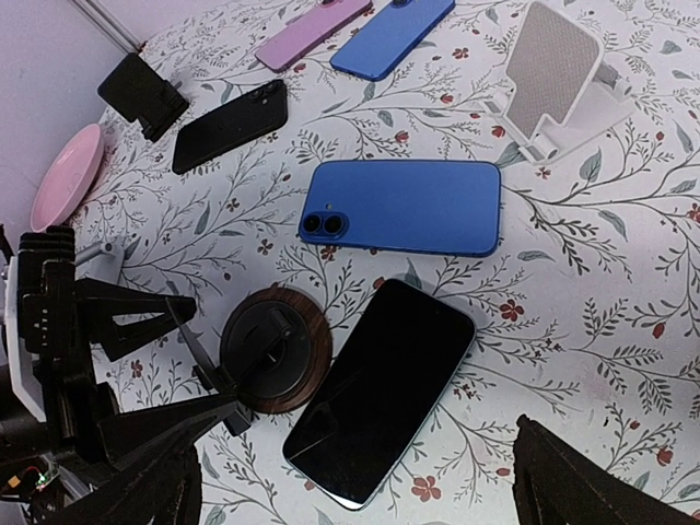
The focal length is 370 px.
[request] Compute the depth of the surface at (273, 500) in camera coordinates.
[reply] 22.4 centimeters, roughly.
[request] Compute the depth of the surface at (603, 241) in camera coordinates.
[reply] 20.7 centimeters, roughly.
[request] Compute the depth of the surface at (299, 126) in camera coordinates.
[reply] 33.2 centimeters, roughly.
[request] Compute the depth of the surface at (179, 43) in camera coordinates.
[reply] 52.1 centimeters, roughly.
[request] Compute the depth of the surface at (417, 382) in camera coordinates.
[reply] 21.3 centimeters, roughly.
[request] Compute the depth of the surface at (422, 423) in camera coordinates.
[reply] 20.4 centimeters, roughly.
